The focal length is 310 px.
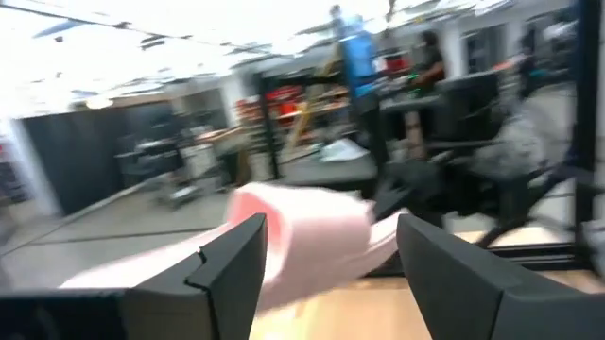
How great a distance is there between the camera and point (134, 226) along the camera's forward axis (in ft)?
12.434

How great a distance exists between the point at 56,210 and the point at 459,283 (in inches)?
217.94

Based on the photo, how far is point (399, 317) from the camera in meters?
0.396

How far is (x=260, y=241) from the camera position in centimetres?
9.2

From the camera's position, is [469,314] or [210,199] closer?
[469,314]

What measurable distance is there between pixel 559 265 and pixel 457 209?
511 mm

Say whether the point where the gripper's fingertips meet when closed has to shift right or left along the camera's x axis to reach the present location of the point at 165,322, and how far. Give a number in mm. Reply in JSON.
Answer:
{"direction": "left", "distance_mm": 30}

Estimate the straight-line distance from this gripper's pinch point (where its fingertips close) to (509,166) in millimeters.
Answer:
249

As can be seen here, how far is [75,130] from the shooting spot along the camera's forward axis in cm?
443.3

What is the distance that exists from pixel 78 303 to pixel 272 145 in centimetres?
108.2

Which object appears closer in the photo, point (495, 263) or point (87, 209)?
point (495, 263)

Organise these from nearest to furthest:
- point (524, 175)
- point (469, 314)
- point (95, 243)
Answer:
point (469, 314)
point (524, 175)
point (95, 243)

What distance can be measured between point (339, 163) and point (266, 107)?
0.351m

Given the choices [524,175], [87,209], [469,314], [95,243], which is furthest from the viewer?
[87,209]

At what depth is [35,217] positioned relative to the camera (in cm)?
438.4

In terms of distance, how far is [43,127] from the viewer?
4.142 m

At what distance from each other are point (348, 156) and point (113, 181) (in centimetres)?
484.9

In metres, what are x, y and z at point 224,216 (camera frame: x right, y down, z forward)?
(-0.946, 0.515, 3.591)

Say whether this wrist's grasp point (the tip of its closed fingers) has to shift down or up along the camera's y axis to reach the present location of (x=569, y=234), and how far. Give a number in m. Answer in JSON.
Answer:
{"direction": "down", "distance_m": 0.104}

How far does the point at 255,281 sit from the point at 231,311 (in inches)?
0.73

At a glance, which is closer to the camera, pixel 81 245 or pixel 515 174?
pixel 515 174

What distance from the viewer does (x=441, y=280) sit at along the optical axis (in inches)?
3.05

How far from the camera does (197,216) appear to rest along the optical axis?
12.128 feet

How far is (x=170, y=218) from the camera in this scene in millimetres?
3816

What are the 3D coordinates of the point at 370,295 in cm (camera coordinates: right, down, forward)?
(9.5, 18.0, 44.9)

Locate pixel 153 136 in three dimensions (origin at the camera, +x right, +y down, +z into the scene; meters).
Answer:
(-2.068, -0.498, 4.156)

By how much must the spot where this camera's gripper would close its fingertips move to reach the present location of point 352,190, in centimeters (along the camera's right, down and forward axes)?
(14.6, 3.9, 91.2)
